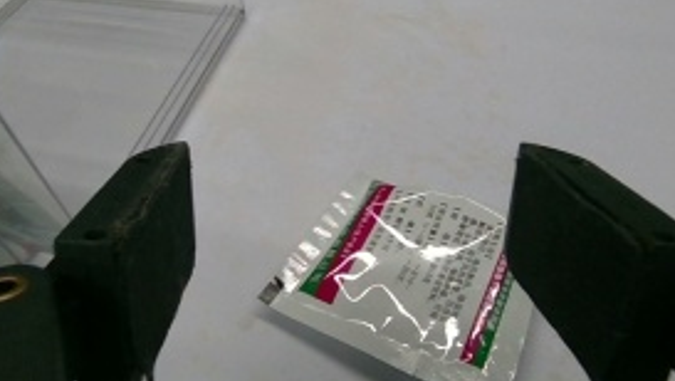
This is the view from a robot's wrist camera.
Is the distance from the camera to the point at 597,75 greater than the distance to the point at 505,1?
no

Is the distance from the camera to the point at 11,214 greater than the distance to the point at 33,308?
yes

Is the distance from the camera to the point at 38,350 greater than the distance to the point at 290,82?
no

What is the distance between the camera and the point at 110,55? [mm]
279

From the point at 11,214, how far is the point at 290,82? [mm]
144

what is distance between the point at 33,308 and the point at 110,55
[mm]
249

